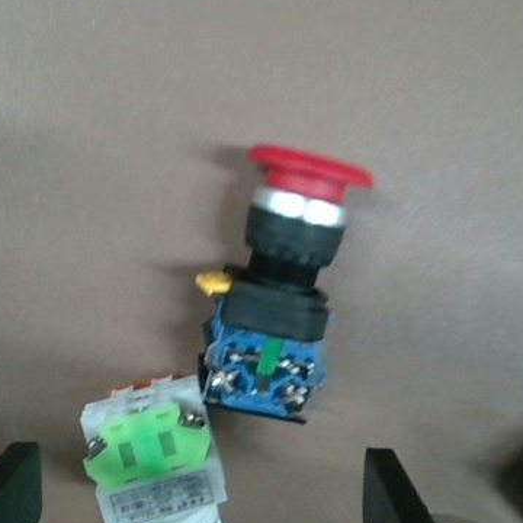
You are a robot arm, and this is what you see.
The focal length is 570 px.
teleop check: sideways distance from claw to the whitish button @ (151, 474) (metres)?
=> 0.015 m left
